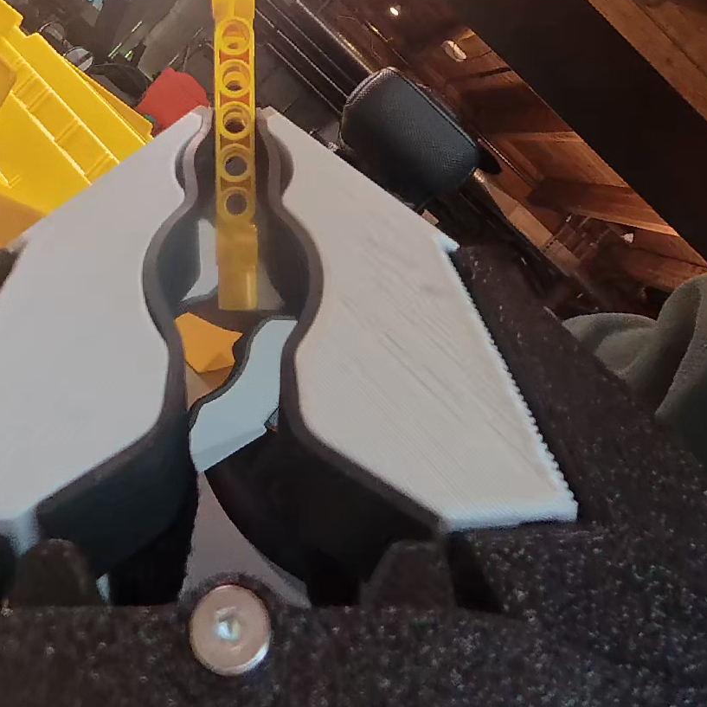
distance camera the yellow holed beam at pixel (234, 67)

12.2 cm

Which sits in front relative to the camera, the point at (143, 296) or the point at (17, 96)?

The point at (143, 296)

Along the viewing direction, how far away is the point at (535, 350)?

8.8 cm

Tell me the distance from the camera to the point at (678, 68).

408.4 cm

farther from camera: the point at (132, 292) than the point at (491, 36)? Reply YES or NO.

NO

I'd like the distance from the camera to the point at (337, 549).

8.3 cm

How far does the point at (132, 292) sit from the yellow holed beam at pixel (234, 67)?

5.9 cm

